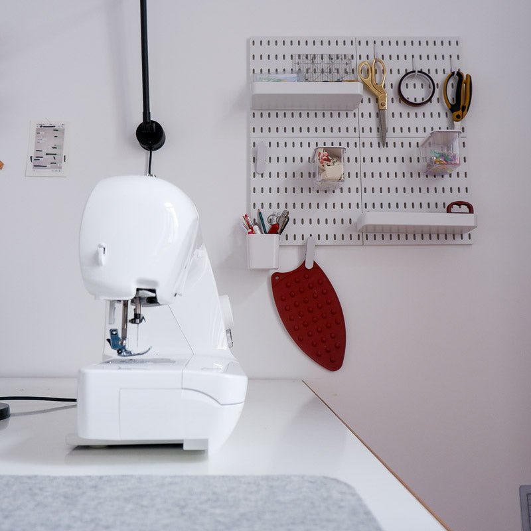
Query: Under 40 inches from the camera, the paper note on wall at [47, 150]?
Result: no
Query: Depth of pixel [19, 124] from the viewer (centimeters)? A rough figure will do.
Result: 177 centimeters
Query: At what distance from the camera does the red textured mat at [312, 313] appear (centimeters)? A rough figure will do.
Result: 171 centimeters
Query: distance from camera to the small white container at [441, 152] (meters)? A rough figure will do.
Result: 1.69 meters
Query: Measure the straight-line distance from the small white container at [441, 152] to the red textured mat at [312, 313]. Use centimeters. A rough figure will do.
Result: 47 centimeters
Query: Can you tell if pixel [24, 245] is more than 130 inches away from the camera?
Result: no
